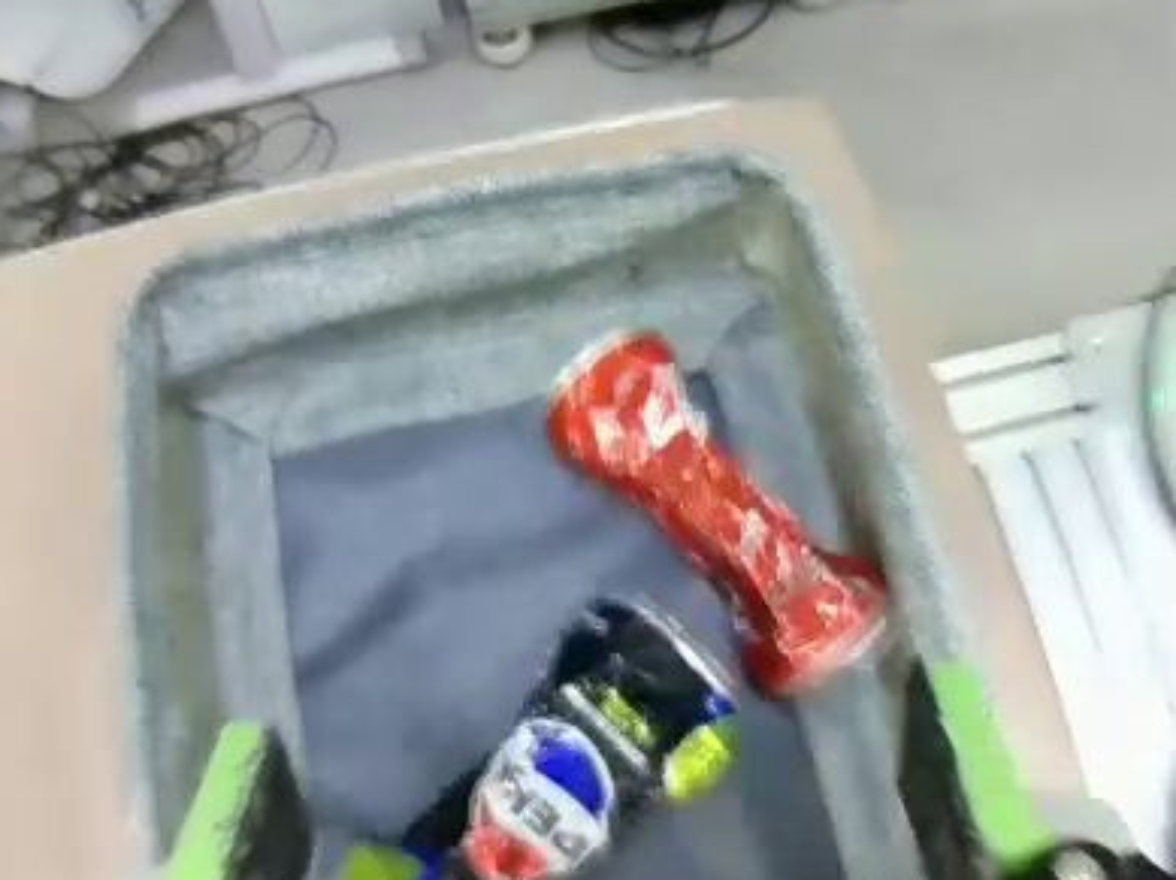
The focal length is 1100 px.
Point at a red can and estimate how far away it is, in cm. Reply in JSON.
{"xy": [714, 509], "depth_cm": 32.6}
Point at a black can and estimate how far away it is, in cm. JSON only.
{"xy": [542, 799], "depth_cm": 28.9}
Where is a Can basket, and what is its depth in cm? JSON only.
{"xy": [185, 370], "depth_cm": 35.0}
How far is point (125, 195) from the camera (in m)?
1.431
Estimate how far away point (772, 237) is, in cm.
35.7
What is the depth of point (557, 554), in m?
0.366
